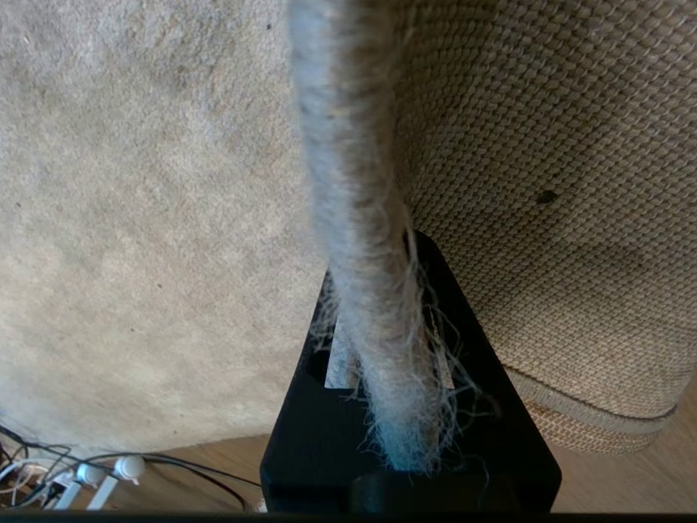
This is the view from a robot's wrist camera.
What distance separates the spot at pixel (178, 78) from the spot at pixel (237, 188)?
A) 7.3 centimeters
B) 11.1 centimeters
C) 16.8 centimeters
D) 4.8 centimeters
A
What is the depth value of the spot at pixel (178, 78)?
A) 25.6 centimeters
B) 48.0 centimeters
A
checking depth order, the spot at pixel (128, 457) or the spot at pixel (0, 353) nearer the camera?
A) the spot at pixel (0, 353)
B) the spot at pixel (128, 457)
A
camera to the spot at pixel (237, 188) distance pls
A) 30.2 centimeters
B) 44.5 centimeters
A
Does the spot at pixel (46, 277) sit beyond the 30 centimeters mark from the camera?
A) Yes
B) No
A
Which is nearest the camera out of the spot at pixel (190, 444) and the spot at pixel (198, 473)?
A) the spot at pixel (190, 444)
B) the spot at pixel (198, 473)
A
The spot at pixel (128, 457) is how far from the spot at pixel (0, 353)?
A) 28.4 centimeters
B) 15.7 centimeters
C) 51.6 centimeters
A
